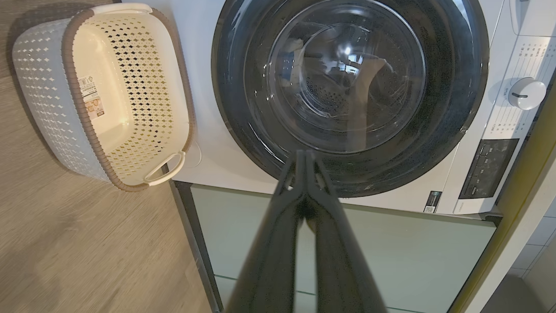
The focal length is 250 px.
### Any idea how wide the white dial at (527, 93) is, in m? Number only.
0.055

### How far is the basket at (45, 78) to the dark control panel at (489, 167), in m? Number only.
0.742

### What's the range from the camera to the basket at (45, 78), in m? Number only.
0.314

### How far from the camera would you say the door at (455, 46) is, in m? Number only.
0.380

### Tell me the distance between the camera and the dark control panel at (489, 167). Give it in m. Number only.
0.480

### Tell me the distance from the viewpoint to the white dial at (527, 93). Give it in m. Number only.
0.404

